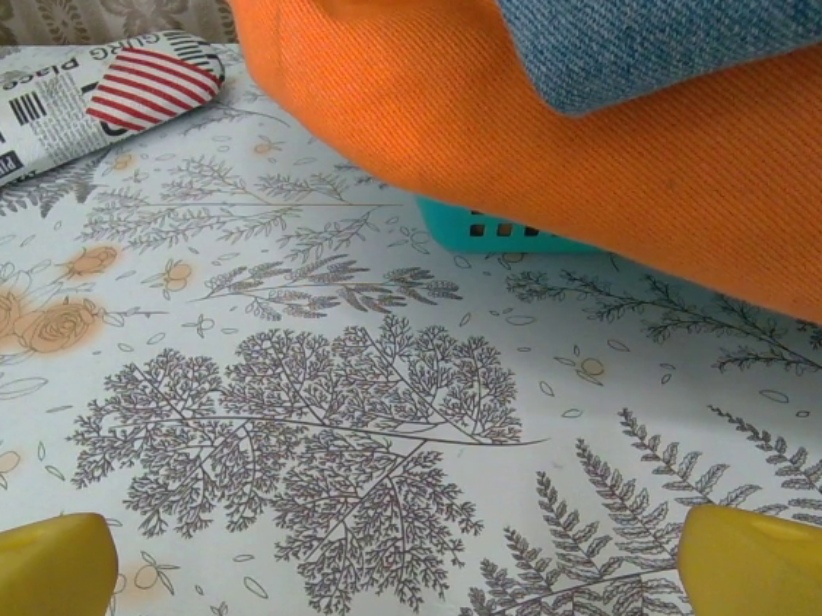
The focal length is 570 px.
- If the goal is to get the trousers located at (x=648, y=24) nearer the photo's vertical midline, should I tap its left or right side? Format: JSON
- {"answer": "right"}
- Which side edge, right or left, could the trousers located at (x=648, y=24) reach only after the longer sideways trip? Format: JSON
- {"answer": "left"}
